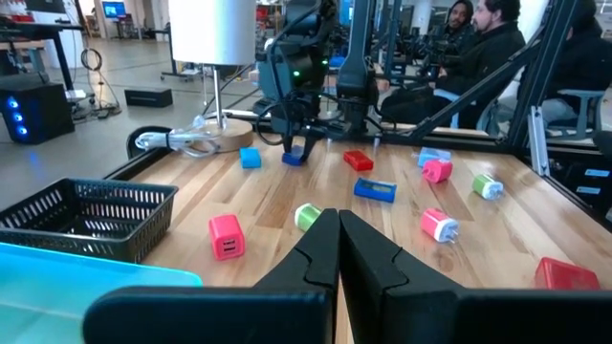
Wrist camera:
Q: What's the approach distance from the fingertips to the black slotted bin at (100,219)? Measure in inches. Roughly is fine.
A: 10
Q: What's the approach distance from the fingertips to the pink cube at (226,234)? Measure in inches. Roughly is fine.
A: 8
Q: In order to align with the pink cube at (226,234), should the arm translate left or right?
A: left
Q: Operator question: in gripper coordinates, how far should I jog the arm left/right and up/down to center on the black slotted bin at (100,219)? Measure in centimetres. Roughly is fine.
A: left: 28; down: 13
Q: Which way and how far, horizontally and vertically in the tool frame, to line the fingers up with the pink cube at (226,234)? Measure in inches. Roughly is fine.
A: left: 4; down: 5
